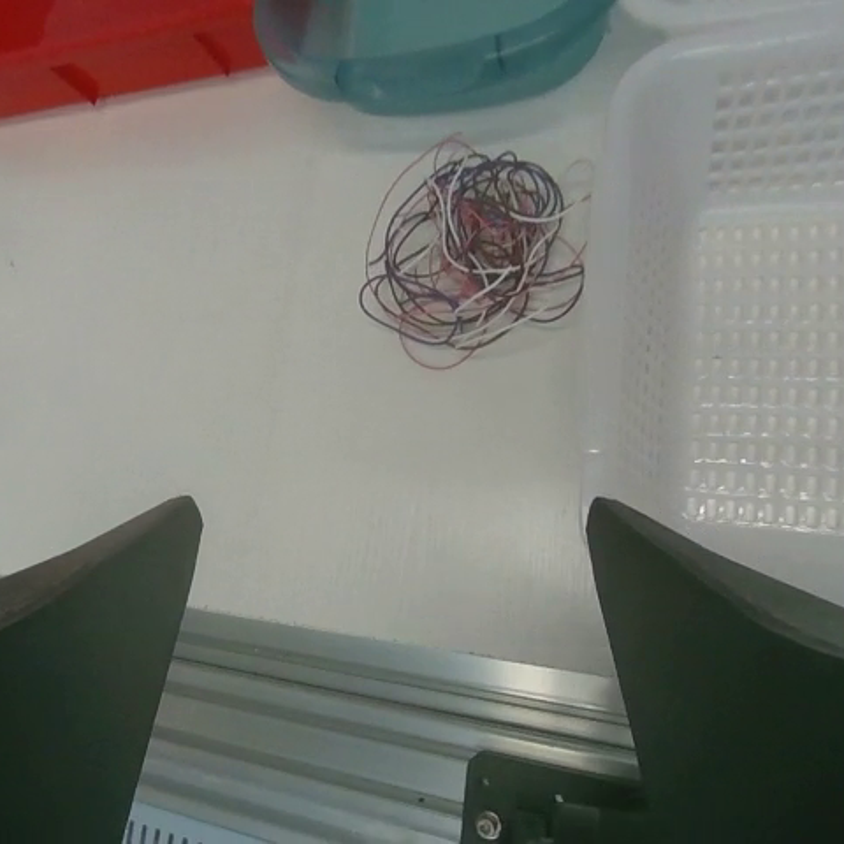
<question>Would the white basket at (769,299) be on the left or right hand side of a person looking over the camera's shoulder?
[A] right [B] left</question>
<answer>[A]</answer>
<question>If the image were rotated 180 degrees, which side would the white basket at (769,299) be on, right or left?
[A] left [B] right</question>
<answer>[A]</answer>
